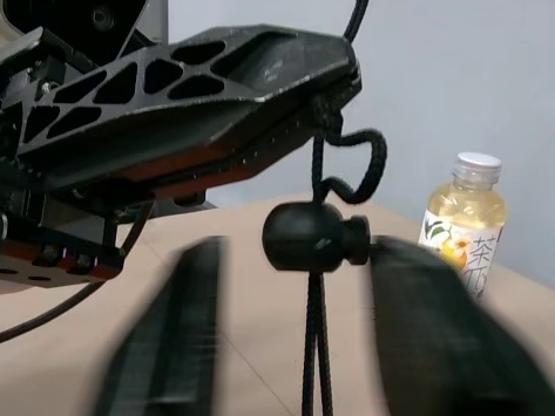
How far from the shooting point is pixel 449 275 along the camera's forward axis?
0.256 feet

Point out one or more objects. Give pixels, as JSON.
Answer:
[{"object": "round black cord lock", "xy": [313, 239]}, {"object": "thin black drawstring cord", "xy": [326, 407]}]

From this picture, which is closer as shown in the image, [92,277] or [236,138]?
[236,138]

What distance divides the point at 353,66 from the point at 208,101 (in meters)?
0.027

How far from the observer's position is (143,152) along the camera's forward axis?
0.091 m

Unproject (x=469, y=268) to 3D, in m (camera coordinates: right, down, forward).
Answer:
(0.170, 0.054, 0.417)

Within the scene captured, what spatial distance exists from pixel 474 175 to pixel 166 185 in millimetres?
367

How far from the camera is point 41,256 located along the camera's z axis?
0.110 metres

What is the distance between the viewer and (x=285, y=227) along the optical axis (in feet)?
0.296

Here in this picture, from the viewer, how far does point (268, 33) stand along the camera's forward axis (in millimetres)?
87

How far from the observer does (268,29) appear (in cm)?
8.7

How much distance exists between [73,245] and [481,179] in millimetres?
378

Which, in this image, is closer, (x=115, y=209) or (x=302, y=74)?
(x=302, y=74)

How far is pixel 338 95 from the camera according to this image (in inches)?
3.51

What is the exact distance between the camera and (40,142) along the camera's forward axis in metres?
0.100

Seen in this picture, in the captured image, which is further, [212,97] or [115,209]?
[115,209]

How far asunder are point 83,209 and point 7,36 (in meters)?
0.066

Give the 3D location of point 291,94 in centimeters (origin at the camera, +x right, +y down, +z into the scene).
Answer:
(0.2, -2.1, 8.4)
